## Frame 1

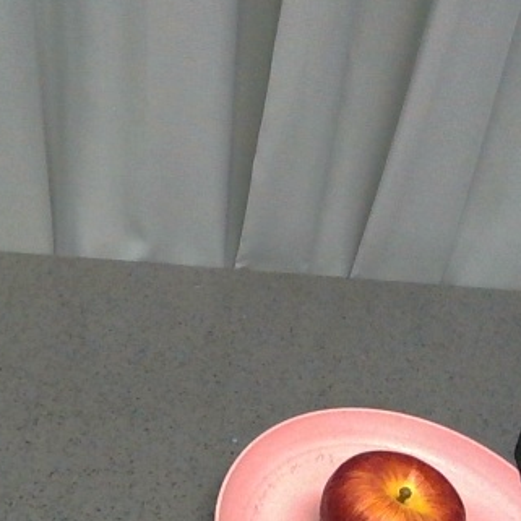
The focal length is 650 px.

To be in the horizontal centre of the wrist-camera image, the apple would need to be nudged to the left.
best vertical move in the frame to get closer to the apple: down
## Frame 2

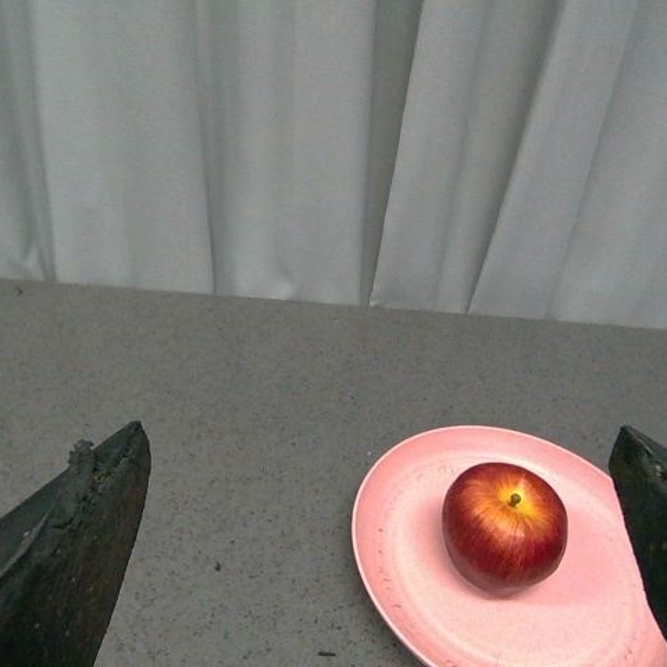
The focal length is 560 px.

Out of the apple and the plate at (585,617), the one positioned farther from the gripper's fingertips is the plate.
